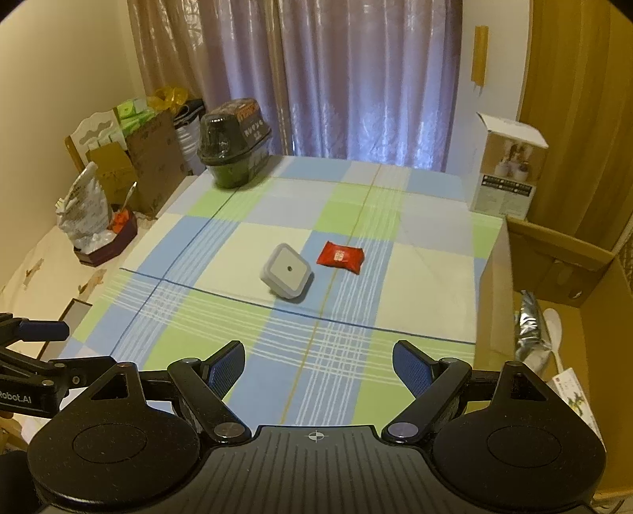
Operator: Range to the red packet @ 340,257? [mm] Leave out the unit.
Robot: 461
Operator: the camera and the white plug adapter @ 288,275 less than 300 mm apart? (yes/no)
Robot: No.
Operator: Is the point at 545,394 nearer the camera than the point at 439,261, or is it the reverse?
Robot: point at 545,394
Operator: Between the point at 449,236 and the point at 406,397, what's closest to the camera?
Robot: point at 406,397
